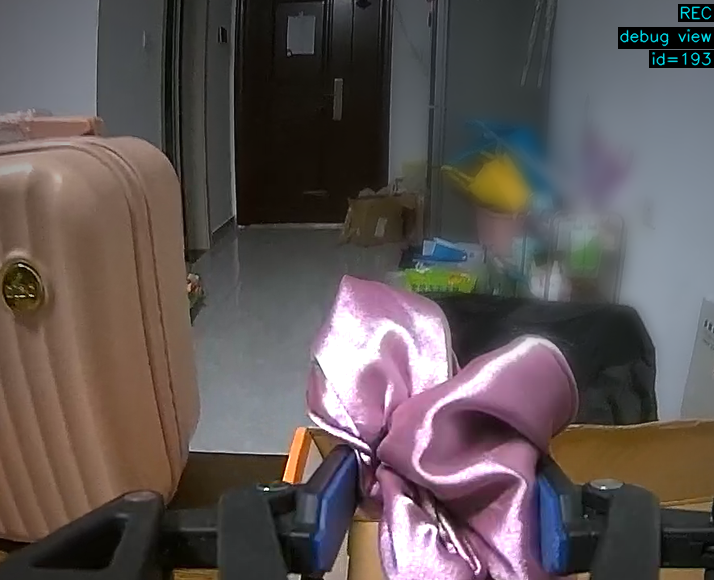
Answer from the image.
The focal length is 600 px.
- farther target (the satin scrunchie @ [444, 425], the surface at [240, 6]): the surface at [240, 6]
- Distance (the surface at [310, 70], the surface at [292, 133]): 50 centimetres
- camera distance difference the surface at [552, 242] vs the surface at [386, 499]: 167 centimetres
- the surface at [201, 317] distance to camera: 287 centimetres
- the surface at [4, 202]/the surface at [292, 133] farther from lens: the surface at [292, 133]
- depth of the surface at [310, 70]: 433 centimetres
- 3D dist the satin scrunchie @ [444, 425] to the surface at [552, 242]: 178 centimetres
